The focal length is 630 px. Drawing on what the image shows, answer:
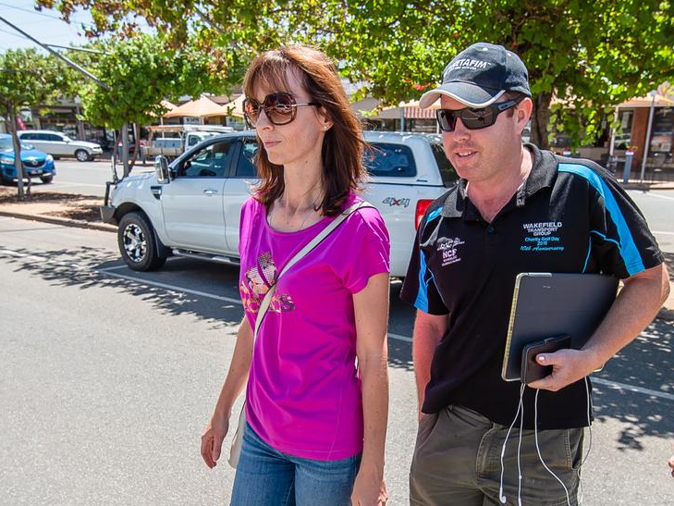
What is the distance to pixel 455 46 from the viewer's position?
766 cm

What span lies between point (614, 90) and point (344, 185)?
16.9ft

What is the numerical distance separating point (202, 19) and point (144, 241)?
3.78 m

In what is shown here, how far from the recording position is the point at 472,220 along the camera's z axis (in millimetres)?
1805

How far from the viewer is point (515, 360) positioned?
5.24 feet

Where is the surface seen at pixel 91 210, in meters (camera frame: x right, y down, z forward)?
(-5.85, -1.00, 15.40)

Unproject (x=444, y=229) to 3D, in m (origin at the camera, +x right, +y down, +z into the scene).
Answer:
(0.32, -0.07, 1.88)

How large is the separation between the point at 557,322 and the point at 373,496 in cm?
70

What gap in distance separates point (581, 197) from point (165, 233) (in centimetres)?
723

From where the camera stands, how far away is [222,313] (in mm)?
6667

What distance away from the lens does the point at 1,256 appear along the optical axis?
32.0 ft

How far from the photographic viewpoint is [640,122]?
1073 inches

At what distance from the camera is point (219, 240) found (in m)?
7.66

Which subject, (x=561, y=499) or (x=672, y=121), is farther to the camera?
(x=672, y=121)

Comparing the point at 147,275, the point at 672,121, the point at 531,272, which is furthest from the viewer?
the point at 672,121

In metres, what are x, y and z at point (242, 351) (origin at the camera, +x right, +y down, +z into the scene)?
(-0.32, 0.34, 2.14)

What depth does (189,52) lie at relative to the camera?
13.4m

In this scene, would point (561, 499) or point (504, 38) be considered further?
point (504, 38)

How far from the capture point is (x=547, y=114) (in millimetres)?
7544

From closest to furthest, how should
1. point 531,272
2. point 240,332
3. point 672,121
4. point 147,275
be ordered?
point 531,272 → point 240,332 → point 147,275 → point 672,121

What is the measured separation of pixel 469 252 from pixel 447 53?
686 centimetres

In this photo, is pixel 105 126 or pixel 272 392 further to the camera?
pixel 105 126

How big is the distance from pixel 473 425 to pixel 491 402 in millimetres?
99
